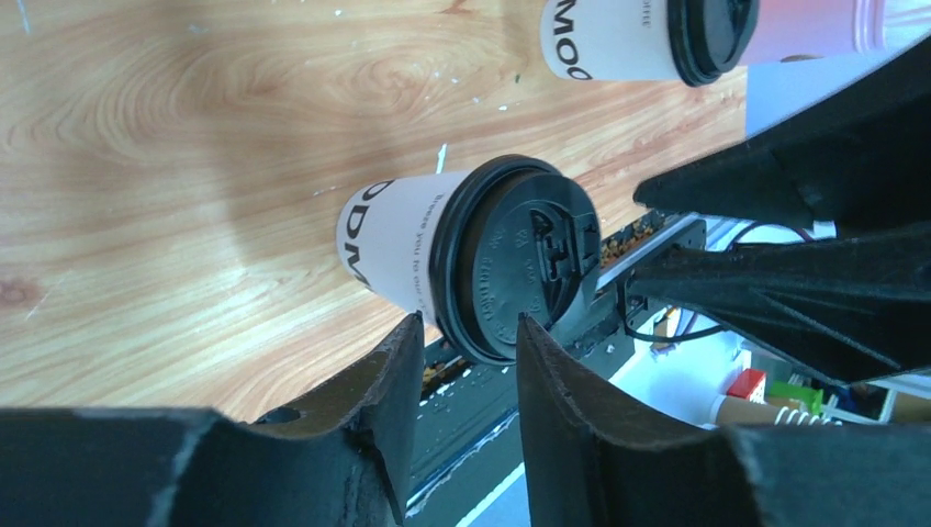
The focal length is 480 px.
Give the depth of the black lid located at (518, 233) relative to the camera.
18.6 cm
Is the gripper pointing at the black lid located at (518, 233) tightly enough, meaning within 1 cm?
No
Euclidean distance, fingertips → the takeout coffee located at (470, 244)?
3.5 cm
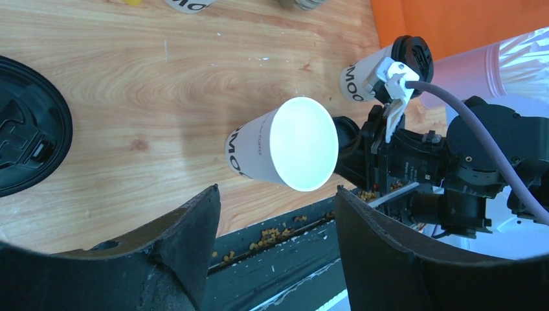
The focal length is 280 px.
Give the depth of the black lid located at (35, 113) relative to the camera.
19.2 cm
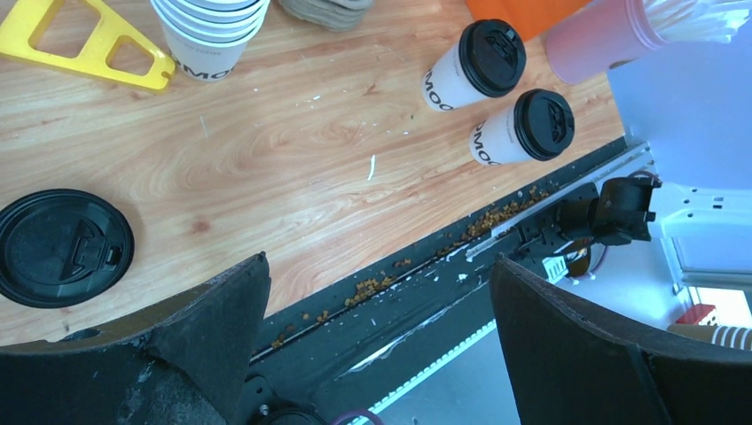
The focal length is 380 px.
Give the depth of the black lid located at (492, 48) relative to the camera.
43.3 cm
